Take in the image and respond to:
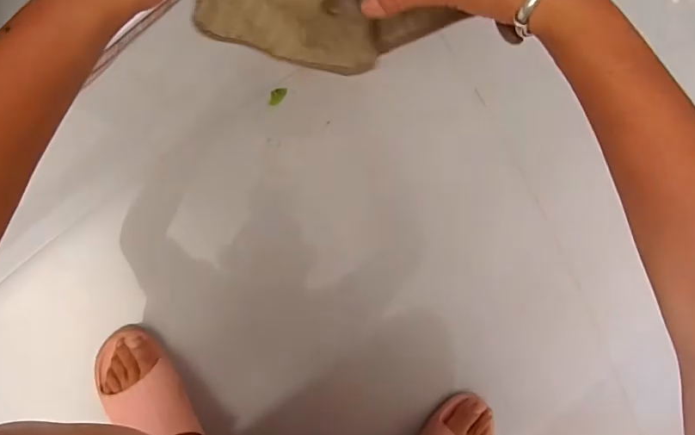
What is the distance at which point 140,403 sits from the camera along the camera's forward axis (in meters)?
0.489

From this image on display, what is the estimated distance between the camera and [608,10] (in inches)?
9.55

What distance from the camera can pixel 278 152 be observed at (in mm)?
1049

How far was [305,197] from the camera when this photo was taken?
3.448 ft

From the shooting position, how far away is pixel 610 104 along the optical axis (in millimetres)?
241

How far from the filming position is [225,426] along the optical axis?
539 mm

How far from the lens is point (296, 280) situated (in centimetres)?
119.9

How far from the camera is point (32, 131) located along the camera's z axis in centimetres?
23.4

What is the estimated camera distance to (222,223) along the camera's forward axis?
4.074 feet
